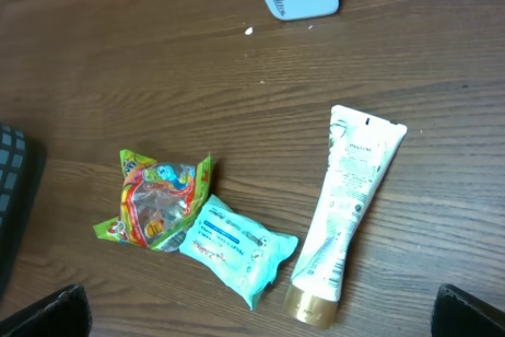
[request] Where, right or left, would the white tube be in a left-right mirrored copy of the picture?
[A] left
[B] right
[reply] A
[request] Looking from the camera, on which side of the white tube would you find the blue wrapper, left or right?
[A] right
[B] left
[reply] B
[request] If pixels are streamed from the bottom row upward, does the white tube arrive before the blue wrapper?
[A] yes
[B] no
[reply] B
